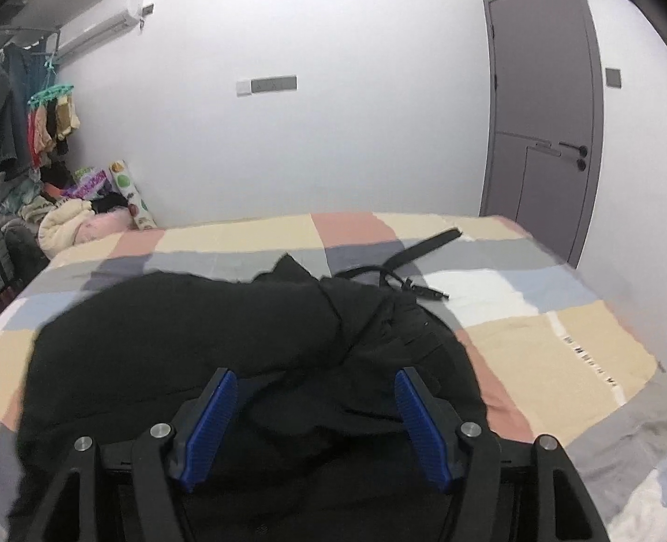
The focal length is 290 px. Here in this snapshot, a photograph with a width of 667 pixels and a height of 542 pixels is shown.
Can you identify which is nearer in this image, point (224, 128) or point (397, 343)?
point (397, 343)

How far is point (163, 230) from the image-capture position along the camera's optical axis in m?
0.79

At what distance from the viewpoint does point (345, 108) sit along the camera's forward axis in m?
1.48

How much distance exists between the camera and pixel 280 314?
19.4 centimetres

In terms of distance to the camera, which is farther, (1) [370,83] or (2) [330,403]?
(1) [370,83]

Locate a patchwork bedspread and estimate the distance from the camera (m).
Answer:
[555,343], 0.363 m

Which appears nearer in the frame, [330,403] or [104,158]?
[330,403]

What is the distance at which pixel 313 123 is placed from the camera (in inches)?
59.38

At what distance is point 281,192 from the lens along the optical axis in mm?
1698

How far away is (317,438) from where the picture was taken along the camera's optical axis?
15.1cm

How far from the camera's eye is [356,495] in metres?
0.16

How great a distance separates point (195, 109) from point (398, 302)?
1731 mm

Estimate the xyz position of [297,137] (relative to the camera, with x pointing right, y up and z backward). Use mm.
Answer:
(-199, 783, -1541)

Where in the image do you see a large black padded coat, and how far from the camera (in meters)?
(209, 324), 0.171 meters

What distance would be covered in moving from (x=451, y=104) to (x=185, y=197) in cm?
177.2

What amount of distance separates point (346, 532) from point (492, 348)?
0.33 meters

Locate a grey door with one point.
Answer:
(550, 124)

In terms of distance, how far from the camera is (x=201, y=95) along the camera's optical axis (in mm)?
1331

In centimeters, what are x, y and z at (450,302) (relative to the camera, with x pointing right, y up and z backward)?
(20.2, -5.1, -46.6)

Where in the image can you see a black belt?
[431, 245]

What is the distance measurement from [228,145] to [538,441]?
179.3cm
